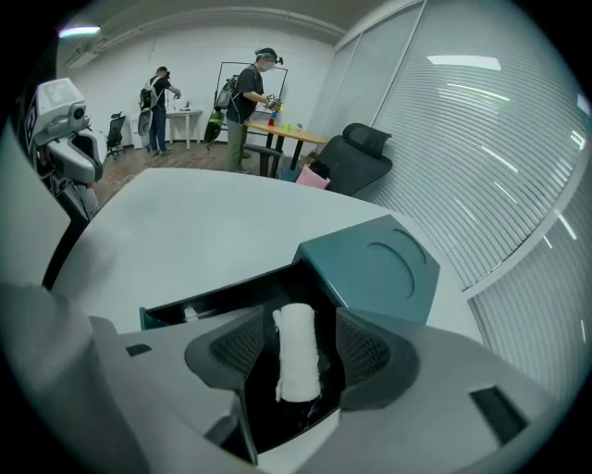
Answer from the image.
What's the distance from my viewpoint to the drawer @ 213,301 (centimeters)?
11.5
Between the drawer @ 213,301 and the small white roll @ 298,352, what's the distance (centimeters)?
9.0
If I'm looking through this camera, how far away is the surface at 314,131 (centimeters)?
205.3
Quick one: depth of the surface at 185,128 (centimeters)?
198.4
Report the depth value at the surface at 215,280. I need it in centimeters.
15.8
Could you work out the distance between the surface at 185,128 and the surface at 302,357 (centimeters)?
387.0
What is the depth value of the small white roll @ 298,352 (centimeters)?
10.0
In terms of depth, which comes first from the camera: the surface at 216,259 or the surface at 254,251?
surface at 216,259
